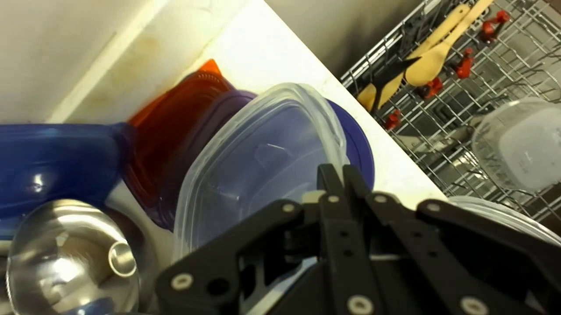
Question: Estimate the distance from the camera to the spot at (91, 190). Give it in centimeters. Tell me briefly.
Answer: Its depth is about 45.6 centimeters.

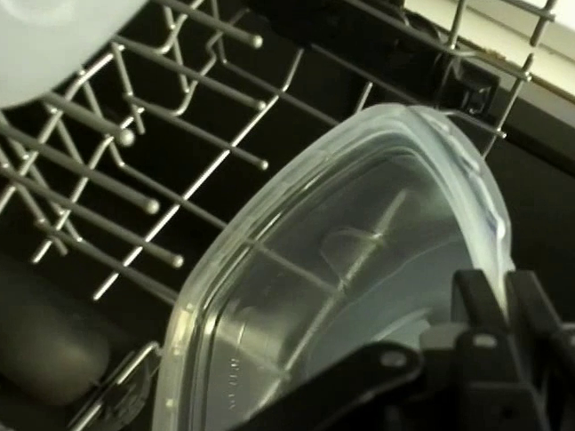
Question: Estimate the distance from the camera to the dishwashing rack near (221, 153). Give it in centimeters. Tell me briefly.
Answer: Its depth is about 41.1 centimeters.

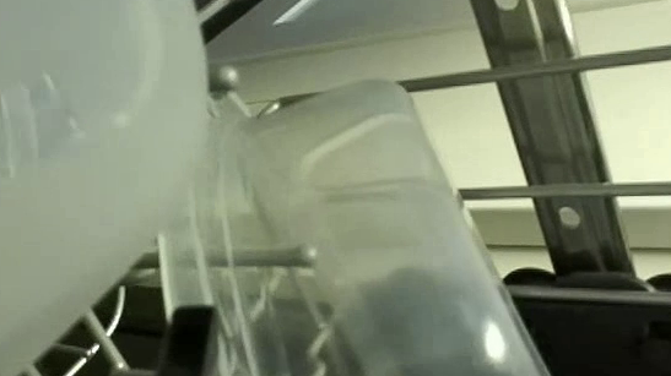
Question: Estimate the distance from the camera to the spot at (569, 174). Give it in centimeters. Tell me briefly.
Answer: Its depth is about 29.9 centimeters.

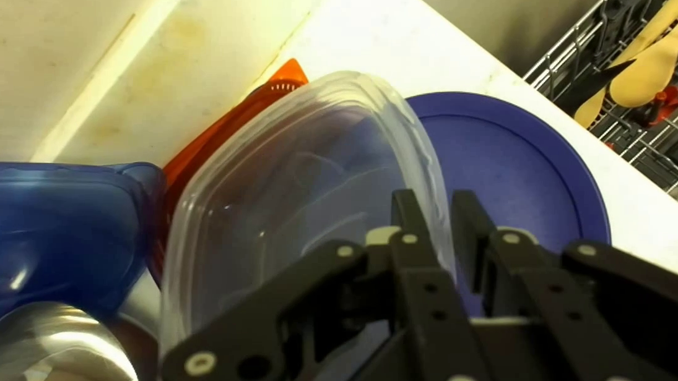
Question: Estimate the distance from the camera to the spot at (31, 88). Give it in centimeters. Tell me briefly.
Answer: Its depth is about 29.1 centimeters.

